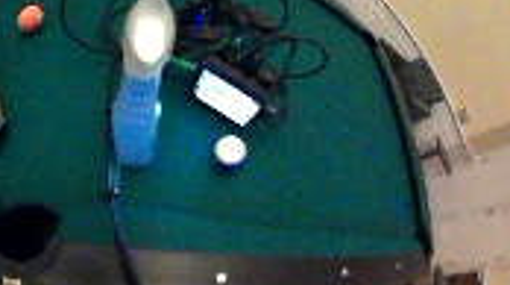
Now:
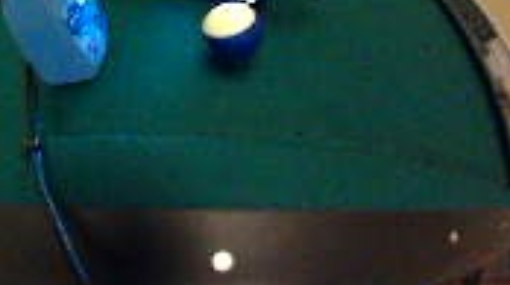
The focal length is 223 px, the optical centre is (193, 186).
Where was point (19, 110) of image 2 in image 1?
[83, 172]
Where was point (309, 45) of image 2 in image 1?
[271, 156]
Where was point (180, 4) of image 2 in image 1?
[196, 114]
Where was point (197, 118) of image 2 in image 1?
[204, 202]
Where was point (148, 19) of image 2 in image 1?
[177, 122]
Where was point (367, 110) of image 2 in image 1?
[298, 199]
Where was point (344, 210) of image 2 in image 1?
[274, 258]
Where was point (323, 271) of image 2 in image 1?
out of view
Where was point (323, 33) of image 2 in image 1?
[282, 146]
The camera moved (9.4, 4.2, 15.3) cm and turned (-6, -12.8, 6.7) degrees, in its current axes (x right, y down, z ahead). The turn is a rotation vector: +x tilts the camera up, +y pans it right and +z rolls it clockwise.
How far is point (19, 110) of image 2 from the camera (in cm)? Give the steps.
Same point in image 1: (83, 172)
Lens distortion: too large to triangulate
Depth ≈ 19.4 cm
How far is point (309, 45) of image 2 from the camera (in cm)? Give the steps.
Same point in image 1: (271, 156)
Lens distortion: too large to triangulate
Depth ≈ 21.0 cm
